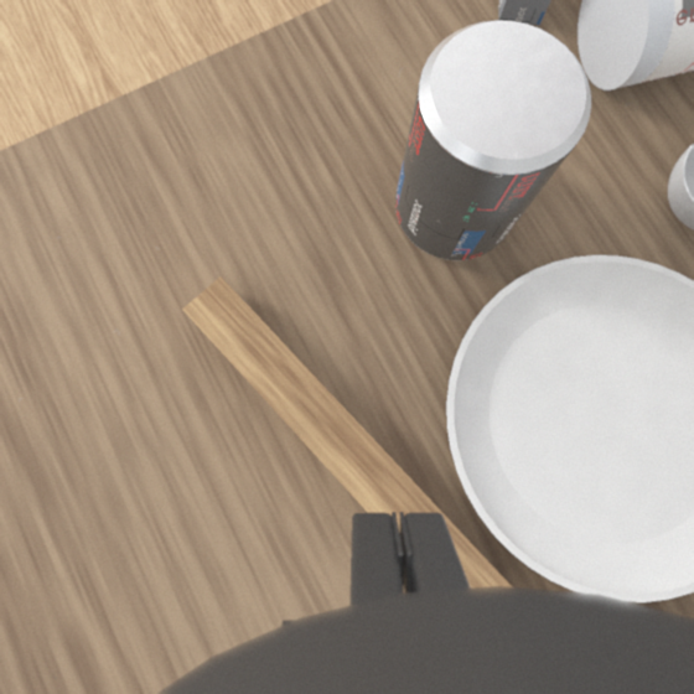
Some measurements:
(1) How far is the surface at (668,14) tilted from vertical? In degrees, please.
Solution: 53
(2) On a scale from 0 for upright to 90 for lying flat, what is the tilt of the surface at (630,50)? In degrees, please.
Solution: 0
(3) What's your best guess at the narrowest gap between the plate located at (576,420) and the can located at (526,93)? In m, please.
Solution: 0.024
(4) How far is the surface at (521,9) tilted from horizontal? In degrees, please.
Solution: 90
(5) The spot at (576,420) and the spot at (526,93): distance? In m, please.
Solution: 0.178
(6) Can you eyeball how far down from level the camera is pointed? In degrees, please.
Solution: 79
